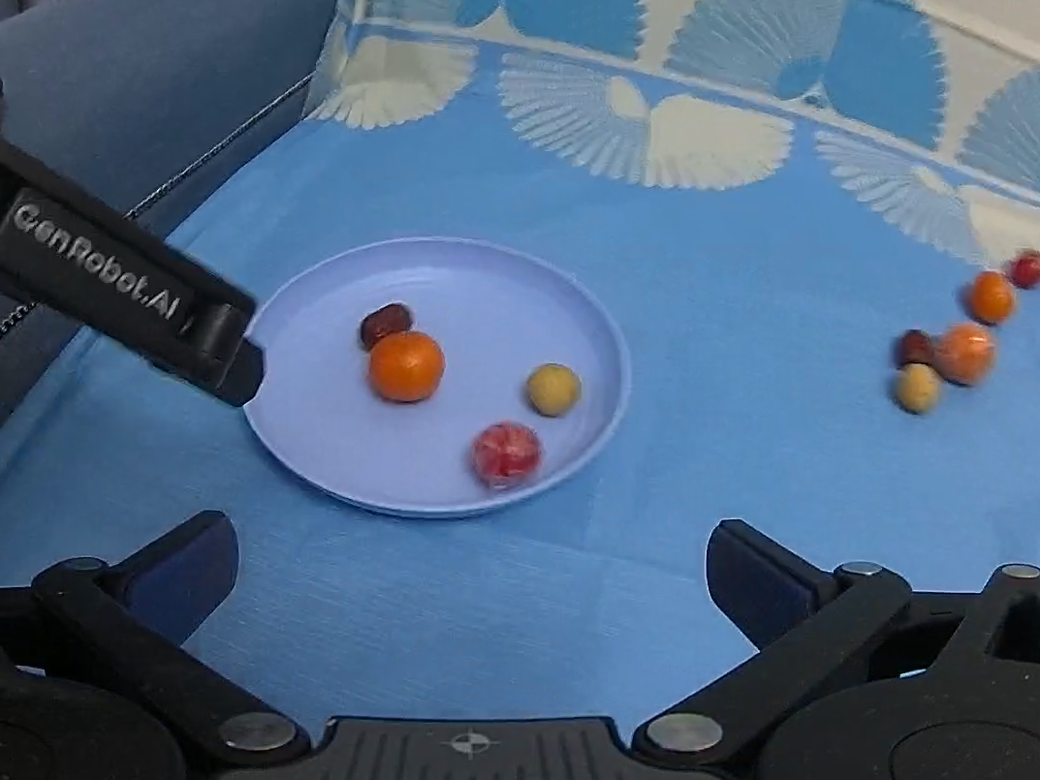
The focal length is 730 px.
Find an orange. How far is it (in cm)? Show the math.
Location: (406, 363)
Opposite edges: (368, 366), (444, 366)
Size in the image = 444 - 368 = 76 px
True size ~ 3.7 cm
Depth = focal length * true size / size in the image = 730 * 3.7 / 76 = 35.5 cm
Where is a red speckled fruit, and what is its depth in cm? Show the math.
Location: (508, 452)
Opposite edges: (473, 466), (539, 441)
Size in the image = sqrt((539 - 473)**2 + (466 - 441)**2) = 71 px
True size ~ 3.2 cm
Depth = focal length * true size / size in the image = 730 * 3.2 / 71 = 32.9 cm
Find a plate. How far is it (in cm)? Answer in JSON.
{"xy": [503, 316], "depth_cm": 41.4}
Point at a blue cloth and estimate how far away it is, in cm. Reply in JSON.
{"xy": [761, 302], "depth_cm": 44.2}
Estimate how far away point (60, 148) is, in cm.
36.2
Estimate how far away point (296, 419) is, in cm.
35.4
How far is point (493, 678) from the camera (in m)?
0.265
